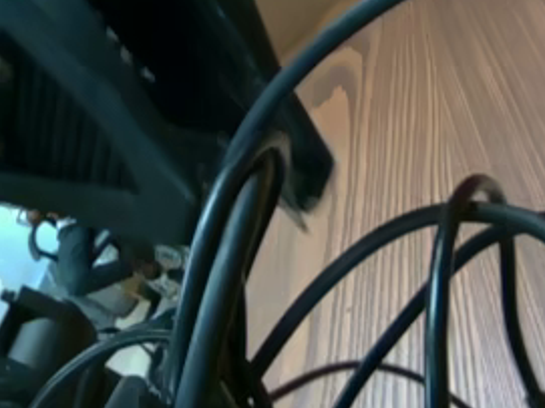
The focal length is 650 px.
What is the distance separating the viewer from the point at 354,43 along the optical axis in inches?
26.87

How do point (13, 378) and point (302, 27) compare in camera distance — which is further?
point (302, 27)

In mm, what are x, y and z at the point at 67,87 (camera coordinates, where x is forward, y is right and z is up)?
(129, -42, 24)

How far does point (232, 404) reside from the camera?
83 millimetres

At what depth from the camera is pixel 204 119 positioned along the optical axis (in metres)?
0.17

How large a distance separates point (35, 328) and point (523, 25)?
38.7 centimetres

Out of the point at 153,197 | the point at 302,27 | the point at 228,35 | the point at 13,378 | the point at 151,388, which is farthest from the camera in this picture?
the point at 302,27

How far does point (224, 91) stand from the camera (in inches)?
6.48

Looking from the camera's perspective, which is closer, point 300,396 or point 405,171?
point 300,396

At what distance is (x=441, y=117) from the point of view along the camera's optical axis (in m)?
0.47

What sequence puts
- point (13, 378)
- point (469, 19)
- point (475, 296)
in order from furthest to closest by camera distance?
point (469, 19) > point (13, 378) > point (475, 296)

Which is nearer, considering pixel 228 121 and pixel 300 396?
pixel 228 121

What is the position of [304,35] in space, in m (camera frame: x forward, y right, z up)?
(0.839, 0.039, 0.217)

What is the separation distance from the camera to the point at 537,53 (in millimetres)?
430

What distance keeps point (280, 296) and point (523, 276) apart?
0.698 feet

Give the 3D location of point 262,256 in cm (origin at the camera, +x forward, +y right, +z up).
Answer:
(57.6, -1.0, -4.5)

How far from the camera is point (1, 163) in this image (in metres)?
0.15

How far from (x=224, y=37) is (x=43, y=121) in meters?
0.05

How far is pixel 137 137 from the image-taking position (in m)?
0.12

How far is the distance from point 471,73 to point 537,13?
0.182 feet

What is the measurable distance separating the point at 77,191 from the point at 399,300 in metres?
0.29

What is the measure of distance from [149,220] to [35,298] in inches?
13.43

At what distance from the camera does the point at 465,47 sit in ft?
1.65
